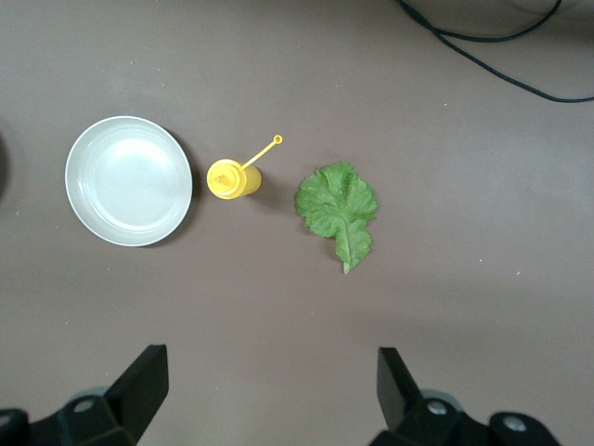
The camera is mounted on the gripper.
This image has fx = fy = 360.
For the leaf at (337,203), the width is 14 centimeters.
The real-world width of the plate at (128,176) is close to 20 centimeters.
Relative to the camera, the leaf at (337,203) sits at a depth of 55 centimeters.
